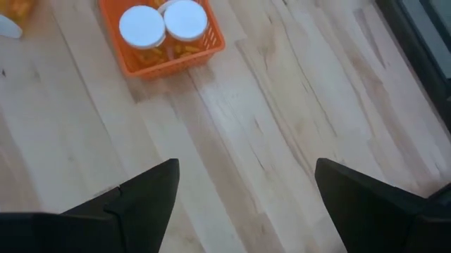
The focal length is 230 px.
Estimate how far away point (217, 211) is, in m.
0.282
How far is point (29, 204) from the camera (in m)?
0.253
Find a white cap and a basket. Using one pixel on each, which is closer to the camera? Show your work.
White cap: pixel (141, 23), depth ≈ 23.2 cm
Basket: pixel (162, 69), depth ≈ 26.5 cm
Depths: 23.2 < 26.5
Closer: white cap
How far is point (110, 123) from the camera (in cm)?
27.8
